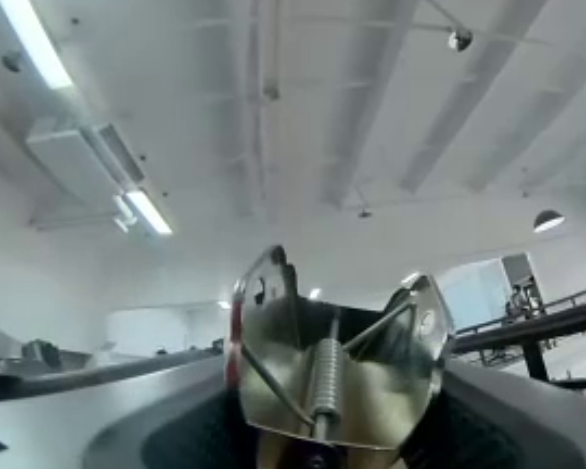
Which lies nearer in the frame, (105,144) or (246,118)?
(105,144)

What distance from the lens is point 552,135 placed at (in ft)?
13.959

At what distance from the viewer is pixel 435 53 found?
118.12 inches

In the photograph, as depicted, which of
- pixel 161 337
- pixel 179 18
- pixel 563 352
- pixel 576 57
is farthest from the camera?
pixel 563 352

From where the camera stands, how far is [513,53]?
2.785m

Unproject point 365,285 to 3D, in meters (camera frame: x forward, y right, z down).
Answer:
(5.442, 1.207, 0.879)

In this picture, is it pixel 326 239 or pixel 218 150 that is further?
pixel 326 239

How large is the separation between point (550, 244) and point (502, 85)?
14.287ft

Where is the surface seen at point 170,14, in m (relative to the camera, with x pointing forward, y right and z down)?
(2.159, -1.012, -1.662)

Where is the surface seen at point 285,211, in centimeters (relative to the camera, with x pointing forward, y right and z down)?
(550.3, -13.2, -37.6)

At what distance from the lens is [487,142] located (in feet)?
14.907

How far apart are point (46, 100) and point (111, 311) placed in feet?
11.719

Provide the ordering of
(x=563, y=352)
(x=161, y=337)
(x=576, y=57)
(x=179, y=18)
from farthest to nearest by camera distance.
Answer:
(x=563, y=352) > (x=161, y=337) > (x=576, y=57) > (x=179, y=18)

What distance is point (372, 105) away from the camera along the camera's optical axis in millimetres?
3403

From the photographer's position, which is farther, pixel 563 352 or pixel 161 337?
pixel 563 352

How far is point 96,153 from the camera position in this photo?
2540 mm

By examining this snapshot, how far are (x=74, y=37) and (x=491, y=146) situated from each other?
5.696m

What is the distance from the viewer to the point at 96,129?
2.320m

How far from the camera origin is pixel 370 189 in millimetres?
5532

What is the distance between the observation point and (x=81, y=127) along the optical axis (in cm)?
232.5

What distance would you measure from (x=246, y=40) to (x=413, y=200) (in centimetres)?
434.1

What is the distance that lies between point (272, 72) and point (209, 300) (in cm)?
369.1

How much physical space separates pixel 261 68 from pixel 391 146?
8.528ft
